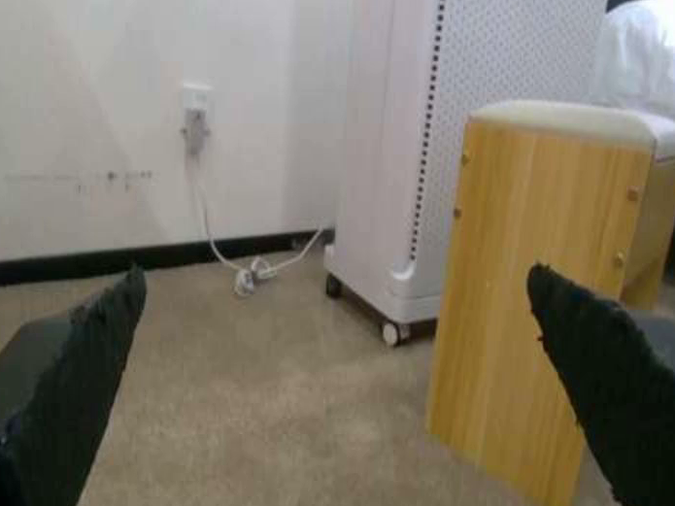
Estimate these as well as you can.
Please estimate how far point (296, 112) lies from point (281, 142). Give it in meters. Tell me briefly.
Roughly 0.08 meters.

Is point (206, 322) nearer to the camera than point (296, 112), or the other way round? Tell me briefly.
Point (206, 322), by the look of it.

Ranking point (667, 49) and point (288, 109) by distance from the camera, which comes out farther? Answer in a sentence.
I think point (667, 49).

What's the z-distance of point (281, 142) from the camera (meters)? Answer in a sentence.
Its depth is about 1.41 meters.

